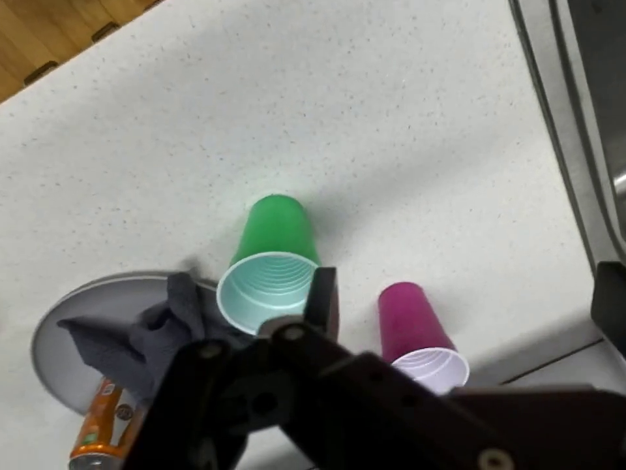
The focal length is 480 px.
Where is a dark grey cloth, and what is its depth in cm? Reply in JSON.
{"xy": [130, 351], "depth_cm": 49.1}
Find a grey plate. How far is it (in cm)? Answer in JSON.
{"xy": [119, 296], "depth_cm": 50.0}
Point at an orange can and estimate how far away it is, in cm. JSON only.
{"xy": [113, 420], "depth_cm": 50.9}
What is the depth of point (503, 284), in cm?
58.8
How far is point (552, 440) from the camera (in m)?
0.08
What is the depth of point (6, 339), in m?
0.51
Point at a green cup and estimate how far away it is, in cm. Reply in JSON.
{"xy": [266, 279], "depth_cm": 45.2}
